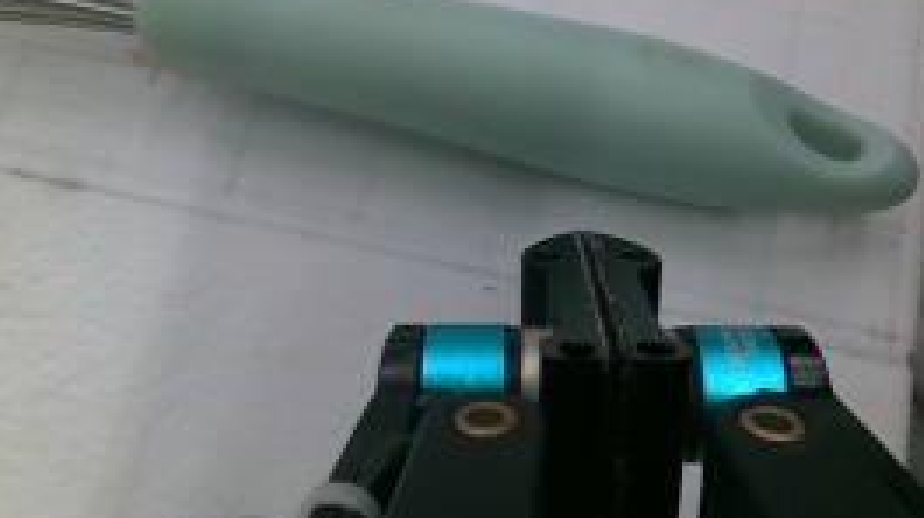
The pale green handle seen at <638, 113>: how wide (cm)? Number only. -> 2.3
